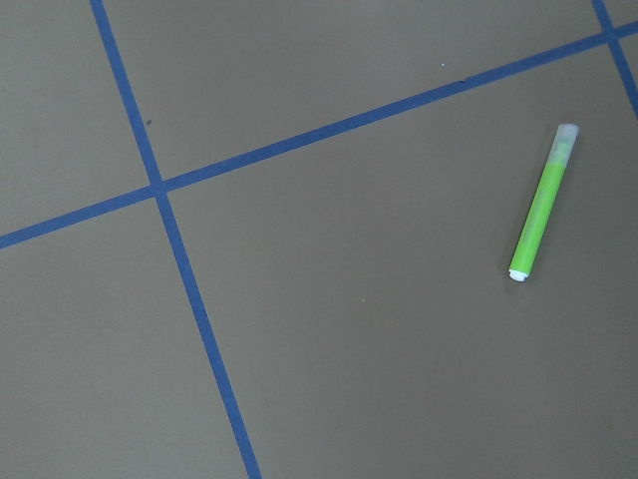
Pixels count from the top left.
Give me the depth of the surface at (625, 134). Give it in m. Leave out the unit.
0.387
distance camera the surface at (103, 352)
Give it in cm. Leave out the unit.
37.5
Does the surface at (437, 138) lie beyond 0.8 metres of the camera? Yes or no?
No
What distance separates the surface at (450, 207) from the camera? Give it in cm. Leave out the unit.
38.3
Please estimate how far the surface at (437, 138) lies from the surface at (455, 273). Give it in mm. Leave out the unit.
114
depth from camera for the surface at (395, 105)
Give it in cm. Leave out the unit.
38.6
